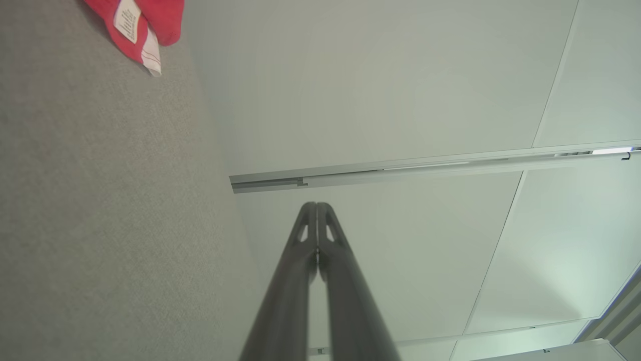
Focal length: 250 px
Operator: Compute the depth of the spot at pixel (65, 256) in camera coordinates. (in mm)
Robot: Roughly 138 millimetres.
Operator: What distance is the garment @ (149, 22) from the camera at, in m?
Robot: 0.222 metres.
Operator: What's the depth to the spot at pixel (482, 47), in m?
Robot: 0.496 metres.
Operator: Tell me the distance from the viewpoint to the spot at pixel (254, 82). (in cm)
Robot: I'd say 53.4 centimetres.
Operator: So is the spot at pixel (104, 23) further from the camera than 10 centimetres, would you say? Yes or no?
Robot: yes
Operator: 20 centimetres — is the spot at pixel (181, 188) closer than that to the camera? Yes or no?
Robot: no
